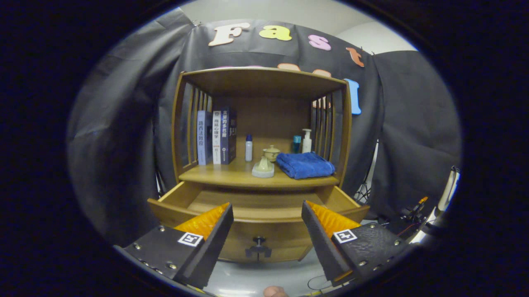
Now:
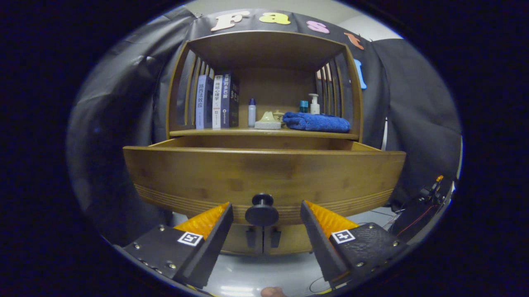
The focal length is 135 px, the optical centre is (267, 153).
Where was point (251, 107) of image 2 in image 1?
[248, 143]
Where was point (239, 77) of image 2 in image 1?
[236, 108]
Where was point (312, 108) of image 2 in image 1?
[304, 144]
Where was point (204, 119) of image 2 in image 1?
[206, 155]
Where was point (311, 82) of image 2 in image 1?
[306, 113]
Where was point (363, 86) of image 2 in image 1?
[357, 111]
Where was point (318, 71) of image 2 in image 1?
[314, 101]
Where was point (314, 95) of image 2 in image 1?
[307, 131]
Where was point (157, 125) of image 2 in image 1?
[159, 151]
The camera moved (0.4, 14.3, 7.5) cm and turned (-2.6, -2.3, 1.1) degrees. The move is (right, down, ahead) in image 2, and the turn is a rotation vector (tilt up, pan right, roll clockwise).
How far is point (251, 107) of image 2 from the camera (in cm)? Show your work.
Match in image 1: (248, 143)
Lens distortion: too large to triangulate
Depth: about 53.6 cm
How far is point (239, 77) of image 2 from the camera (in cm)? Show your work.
Match in image 1: (236, 108)
Lens distortion: too large to triangulate
Depth: about 58.6 cm
